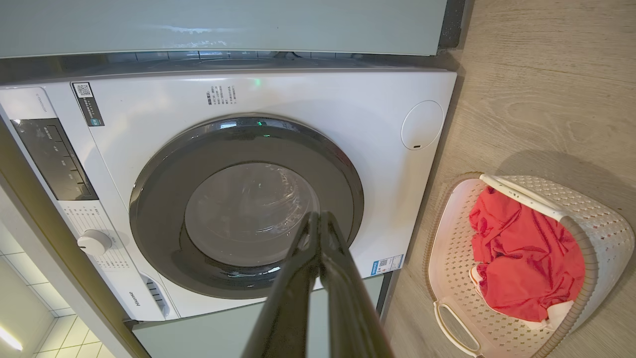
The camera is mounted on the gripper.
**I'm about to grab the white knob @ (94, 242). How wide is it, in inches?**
Around 2.2 inches.

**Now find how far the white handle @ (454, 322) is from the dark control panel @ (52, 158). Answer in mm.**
Around 784 millimeters.

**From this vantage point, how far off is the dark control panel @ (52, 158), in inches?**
Around 15.7 inches.

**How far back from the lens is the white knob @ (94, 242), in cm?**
Around 46.6 centimeters.

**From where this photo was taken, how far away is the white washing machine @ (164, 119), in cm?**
Around 41.1 centimeters.

